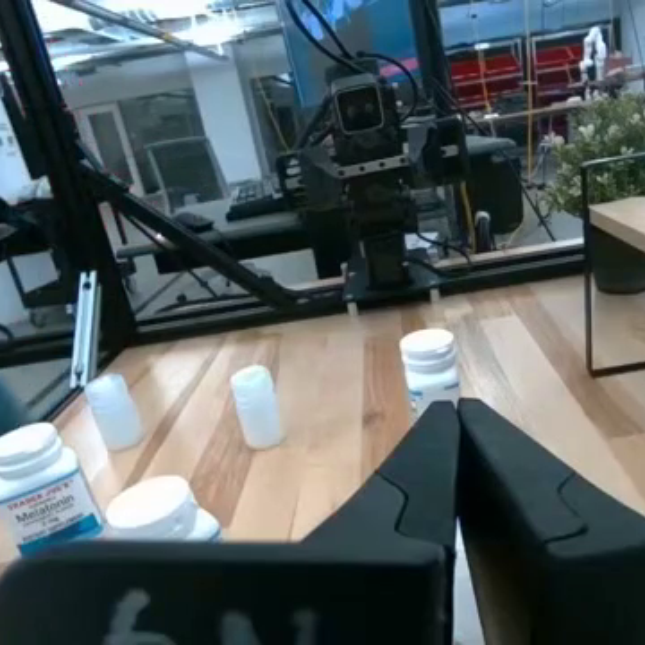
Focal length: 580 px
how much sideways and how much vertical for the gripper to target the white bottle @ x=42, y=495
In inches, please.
left by 9.4, then down by 6.7

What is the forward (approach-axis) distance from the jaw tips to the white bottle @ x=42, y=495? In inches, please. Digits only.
8.1

